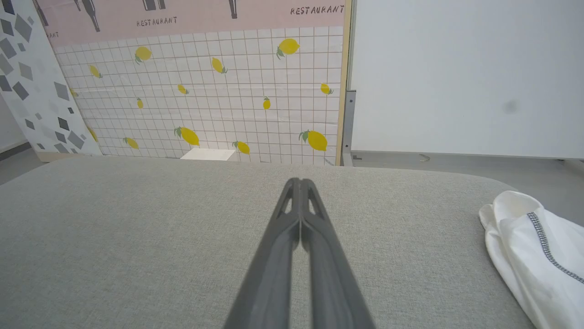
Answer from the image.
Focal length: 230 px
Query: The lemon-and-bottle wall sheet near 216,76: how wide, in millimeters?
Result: approximately 479 millimetres
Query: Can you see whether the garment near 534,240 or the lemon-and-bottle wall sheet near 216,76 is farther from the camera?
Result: the lemon-and-bottle wall sheet
